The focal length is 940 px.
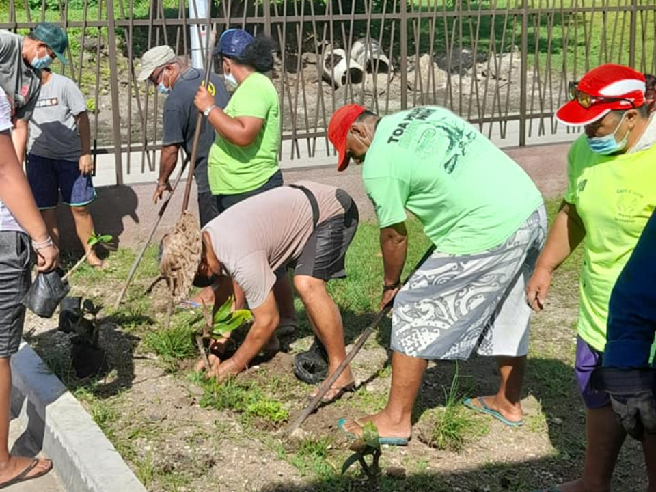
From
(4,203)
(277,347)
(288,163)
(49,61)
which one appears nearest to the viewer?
(4,203)

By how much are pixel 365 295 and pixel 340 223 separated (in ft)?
4.80

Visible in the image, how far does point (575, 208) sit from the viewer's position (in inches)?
151

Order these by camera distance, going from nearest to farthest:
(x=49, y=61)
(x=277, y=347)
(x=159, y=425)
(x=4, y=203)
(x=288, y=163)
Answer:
(x=4, y=203), (x=159, y=425), (x=277, y=347), (x=49, y=61), (x=288, y=163)

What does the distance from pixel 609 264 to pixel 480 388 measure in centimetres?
169

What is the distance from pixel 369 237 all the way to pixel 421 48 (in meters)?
12.1

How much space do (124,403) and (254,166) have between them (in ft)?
5.42

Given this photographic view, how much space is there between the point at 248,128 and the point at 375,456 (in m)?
2.36

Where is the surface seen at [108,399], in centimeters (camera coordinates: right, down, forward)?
(-114, 80, 492)

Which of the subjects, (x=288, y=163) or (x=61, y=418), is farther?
(x=288, y=163)

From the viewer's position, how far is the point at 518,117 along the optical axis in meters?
9.41

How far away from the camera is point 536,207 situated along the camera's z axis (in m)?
4.20

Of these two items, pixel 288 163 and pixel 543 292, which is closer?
pixel 543 292

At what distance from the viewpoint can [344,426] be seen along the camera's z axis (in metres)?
4.52

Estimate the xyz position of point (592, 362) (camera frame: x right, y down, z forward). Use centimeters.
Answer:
(104, 46, 370)

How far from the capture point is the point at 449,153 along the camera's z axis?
408 cm

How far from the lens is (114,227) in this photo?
25.4 ft

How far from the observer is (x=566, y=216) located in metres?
3.90

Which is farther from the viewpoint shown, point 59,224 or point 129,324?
point 59,224

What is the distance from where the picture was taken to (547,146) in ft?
30.6

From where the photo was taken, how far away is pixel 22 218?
3850mm

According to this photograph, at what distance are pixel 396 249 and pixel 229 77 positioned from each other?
2.04 metres

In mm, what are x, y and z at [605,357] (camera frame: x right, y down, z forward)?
(762, 307, 2592)
